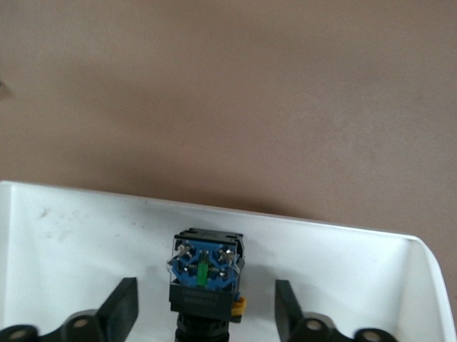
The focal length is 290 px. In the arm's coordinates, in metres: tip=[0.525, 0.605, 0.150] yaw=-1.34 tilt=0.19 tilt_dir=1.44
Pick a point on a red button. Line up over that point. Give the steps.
Red button: at (204, 269)
Going straight down, the gripper lands at: (208, 289)
Gap right in the image ≈ -0.003 m
Gap up in the image ≈ 0.011 m
Image right, in the arm's axes = (cos(yaw), sin(yaw)) = (cos(-1.34), sin(-1.34)) = (0.229, -0.973)
Image up, in the arm's axes = (-sin(yaw), cos(yaw)) = (0.973, 0.229)
Move = gap right · image right + gap up · image up = -0.003 · (0.229, -0.973) + 0.011 · (0.973, 0.229) = (0.010, 0.005) m
New position = tip + move = (0.525, 0.605) + (0.010, 0.005) = (0.535, 0.610) m
Length of the move = √(0.010² + 0.005²) = 0.011 m
Already lined up (within 0.02 m)? 0.011 < 0.02, so yes
